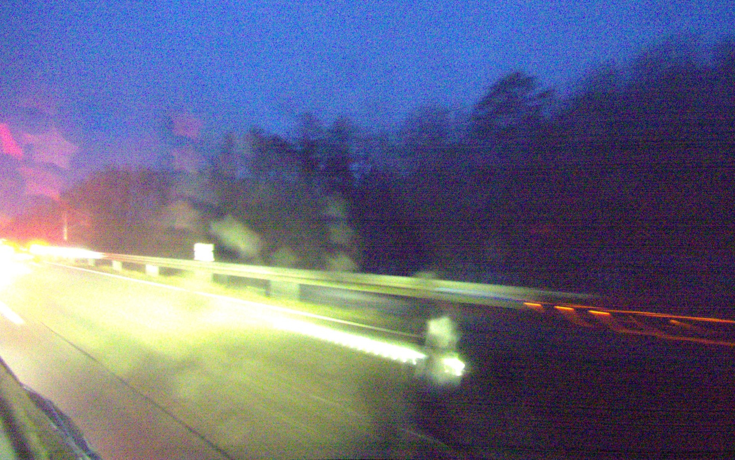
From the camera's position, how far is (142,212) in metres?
78.5

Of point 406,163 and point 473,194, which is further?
point 473,194

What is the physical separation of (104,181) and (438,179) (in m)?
68.7

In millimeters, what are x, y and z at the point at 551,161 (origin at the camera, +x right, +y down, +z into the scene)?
(15224, -5221, 30651)

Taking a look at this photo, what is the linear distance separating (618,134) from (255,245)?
52.3m

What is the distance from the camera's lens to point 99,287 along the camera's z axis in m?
11.4

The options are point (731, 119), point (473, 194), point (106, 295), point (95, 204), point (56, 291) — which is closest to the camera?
point (106, 295)

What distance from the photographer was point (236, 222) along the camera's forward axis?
213 ft

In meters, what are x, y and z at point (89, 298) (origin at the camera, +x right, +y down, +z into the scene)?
(-6.58, 1.64, 9.21)

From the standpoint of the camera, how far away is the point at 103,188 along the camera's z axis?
75.5 metres

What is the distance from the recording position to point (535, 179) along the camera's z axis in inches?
1075

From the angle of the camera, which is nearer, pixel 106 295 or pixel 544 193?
pixel 106 295

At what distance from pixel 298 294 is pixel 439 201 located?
16.3m

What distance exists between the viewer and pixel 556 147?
105ft

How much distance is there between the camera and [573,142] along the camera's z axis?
112 ft

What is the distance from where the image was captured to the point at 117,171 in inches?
3046

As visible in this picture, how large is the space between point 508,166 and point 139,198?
70.6 m

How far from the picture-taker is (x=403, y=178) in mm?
41500

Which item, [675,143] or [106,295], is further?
[675,143]

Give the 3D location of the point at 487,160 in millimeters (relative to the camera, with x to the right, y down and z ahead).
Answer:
(14203, -7396, 42970)

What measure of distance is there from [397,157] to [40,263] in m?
26.6

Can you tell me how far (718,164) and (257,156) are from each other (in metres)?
47.6

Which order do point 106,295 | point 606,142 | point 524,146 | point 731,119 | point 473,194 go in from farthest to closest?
point 473,194
point 524,146
point 606,142
point 731,119
point 106,295
